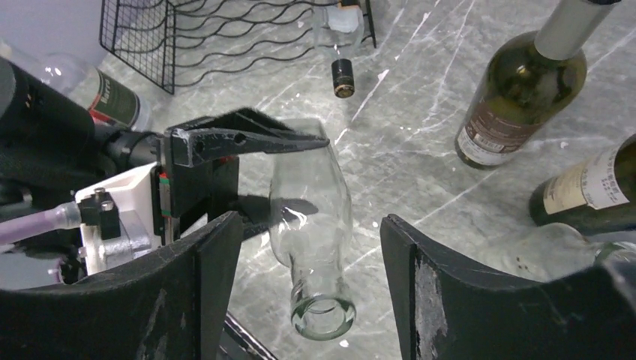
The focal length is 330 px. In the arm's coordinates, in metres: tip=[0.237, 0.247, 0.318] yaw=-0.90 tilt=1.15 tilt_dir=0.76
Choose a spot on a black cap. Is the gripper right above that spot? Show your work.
Black cap: pixel (340, 65)
Spot straight below the gripper: (369, 252)
Error right in the picture: about -0.023 m
Error up in the picture: about 0.247 m
Picture right, in the arm's axes = (cos(yaw), sin(yaw)) = (cos(-0.90), sin(-0.90)) = (0.622, -0.783)
Picture up, in the arm's axes = (-sin(yaw), cos(yaw)) = (0.783, 0.622)
Move = error right * picture right + error up * picture up = -0.023 * (0.622, -0.783) + 0.247 * (0.783, 0.622) = (0.179, 0.172) m
New position = tip + move = (0.237, 0.247) + (0.179, 0.172) = (0.416, 0.419) m
Length of the move = sqrt(0.179^2 + 0.172^2) = 0.248 m
Lined up (within 0.02 m)? 0.248 >= 0.02, so no
